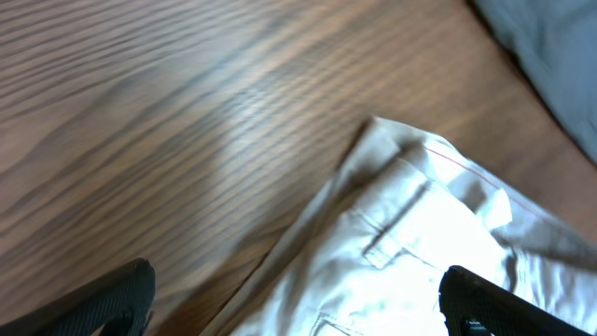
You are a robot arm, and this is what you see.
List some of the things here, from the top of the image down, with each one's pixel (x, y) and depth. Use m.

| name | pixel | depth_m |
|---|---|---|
| dark gray cloth | [554, 42] | 0.249 |
| white cloth | [370, 254] | 0.194 |

